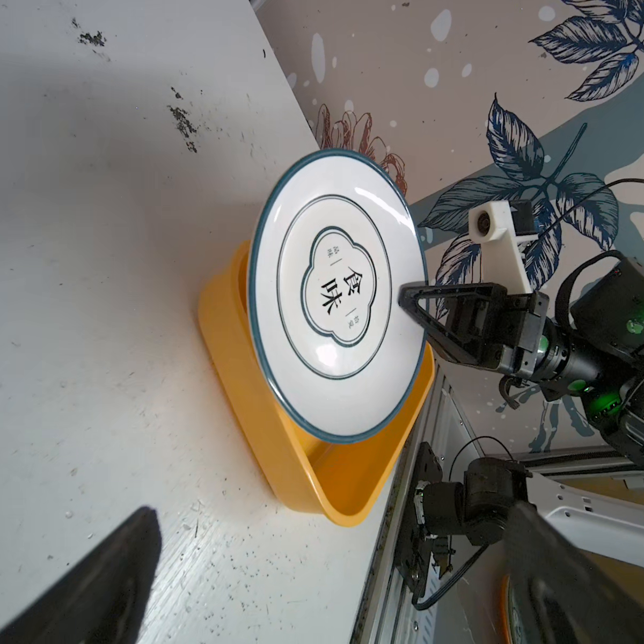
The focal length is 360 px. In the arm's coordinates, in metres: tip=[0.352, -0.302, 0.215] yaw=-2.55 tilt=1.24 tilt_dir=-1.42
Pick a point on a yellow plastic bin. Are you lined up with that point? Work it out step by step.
Yellow plastic bin: pixel (264, 446)
Going straight down, the gripper lands at: (43, 545)
Error right in the picture ≈ 0.125 m
Error up in the picture ≈ 0.068 m
Picture right, in the arm's axes = (cos(yaw), sin(yaw)) = (cos(-2.55), sin(-2.55)) = (-0.830, -0.558)
Picture up, in the arm's axes = (-sin(yaw), cos(yaw)) = (0.558, -0.830)
Move = error right * picture right + error up * picture up = 0.125 * (-0.830, -0.558) + 0.068 * (0.558, -0.830) = (-0.066, -0.126) m
New position = tip + move = (0.352, -0.302) + (-0.066, -0.126) = (0.286, -0.428) m
Distance to move = sqrt((-0.066)^2 + (-0.126)^2) = 0.142 m
Lined up (within 0.02 m)? 0.142 >= 0.02, so no
